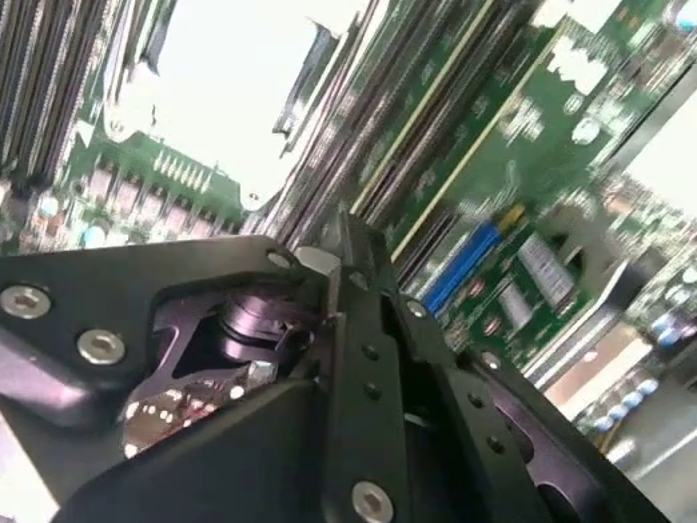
Input: Which one's nearer, the point at <693, 124> or the point at <378, 442>?
Output: The point at <378, 442>.
Input: In this photo, does the point at <550, 307> lie less than 4 inches from the point the shot was taken from?
Output: No.
Input: How far are the point at <602, 39> and the point at <95, 180> from each other? No need to be exact. Say it as you would aloud.
Output: Seven inches.
Input: please estimate depth for the point at <95, 180>
No need to be exact. Say it as you would aloud.
Output: Eight inches.
Input: What depth would a depth sensor at the camera report for the point at <203, 164>? No need to be exact. Say it as you would aloud.
Output: Eight inches.
Input: the point at <349, 406> vs the point at <602, 39>, which is further away
Output: The point at <602, 39>.
Input: How much distance lies between the point at <203, 164> and the point at <378, 442>, point to point? No need to be exact. Say it as you would aloud.
Output: Six inches.
